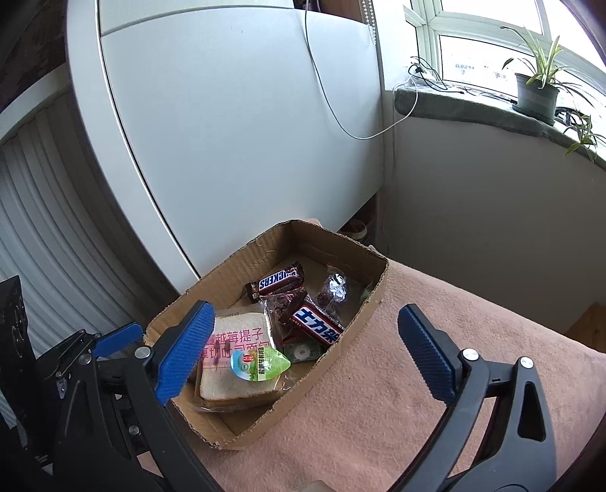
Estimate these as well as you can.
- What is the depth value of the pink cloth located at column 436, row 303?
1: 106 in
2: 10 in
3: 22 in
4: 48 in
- 2
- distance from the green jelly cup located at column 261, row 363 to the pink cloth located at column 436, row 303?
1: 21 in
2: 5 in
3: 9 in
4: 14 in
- 3
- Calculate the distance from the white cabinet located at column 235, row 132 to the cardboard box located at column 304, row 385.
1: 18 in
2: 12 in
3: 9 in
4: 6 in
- 2
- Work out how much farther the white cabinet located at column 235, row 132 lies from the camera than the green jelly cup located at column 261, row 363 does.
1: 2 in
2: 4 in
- 2
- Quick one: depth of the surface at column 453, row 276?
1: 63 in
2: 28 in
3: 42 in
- 2
